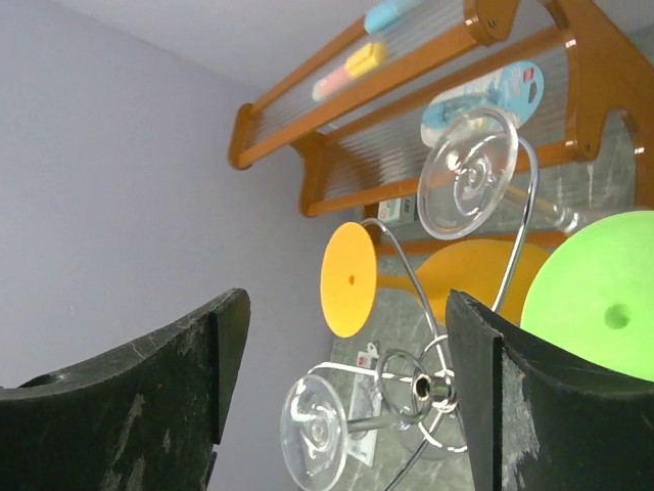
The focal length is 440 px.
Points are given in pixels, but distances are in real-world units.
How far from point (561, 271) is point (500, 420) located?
0.097 meters

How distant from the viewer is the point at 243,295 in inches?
5.73

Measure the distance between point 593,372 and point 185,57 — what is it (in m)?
0.852

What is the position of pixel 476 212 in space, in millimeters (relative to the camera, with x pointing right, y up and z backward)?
(71, 16, -205)

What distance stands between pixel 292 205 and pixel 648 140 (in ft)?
2.004

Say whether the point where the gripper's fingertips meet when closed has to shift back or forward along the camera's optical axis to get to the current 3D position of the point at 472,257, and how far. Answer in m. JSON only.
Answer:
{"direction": "forward", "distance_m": 0.171}

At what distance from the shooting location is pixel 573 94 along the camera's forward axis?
355 mm

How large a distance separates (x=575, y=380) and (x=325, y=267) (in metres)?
0.256

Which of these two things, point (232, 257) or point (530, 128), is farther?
point (232, 257)

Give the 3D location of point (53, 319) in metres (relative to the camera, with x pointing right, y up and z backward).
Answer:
(-0.401, -0.109, -0.686)

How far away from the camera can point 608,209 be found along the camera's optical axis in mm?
476

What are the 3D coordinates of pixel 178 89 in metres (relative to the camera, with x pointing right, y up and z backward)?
(-0.256, 0.271, -0.790)

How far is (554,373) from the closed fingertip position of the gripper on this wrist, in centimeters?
8.4

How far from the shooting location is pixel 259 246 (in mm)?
848

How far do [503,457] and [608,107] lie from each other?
40.0cm

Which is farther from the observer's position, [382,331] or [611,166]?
[382,331]

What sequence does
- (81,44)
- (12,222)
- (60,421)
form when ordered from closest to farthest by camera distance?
(60,421) → (12,222) → (81,44)

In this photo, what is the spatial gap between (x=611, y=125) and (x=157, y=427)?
0.577 m

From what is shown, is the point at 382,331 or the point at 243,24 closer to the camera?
the point at 243,24

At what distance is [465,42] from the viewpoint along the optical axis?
309 mm

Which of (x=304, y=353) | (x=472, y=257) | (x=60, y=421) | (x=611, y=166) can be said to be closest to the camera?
(x=60, y=421)

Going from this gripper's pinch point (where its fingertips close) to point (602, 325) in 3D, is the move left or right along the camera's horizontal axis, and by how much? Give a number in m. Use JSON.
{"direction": "right", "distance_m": 0.087}

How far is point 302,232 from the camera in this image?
0.895 meters

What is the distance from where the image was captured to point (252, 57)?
29.63 inches

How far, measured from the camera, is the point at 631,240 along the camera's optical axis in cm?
14.2

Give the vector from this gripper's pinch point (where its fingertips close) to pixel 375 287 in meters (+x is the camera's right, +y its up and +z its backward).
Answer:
(0.022, -0.007, -0.113)

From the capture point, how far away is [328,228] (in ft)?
3.033
